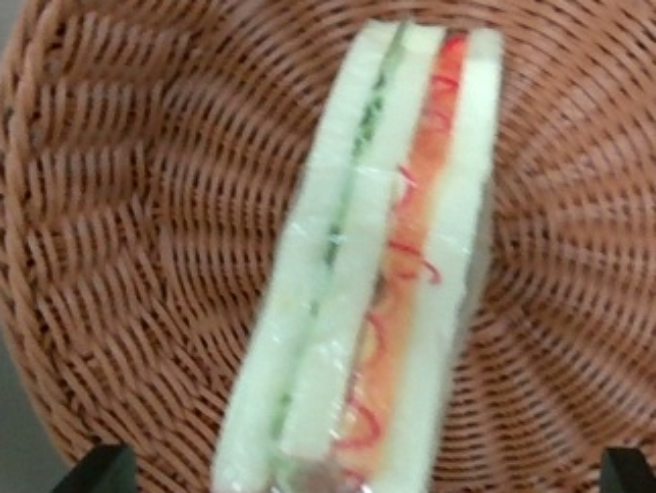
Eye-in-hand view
Horizontally in the frame, is the plastic-wrapped triangular white-bread sandwich to the right or left of the hand? -> Left
fingertips past the plastic-wrapped triangular white-bread sandwich after moving the gripper 3cm forward? -> Yep
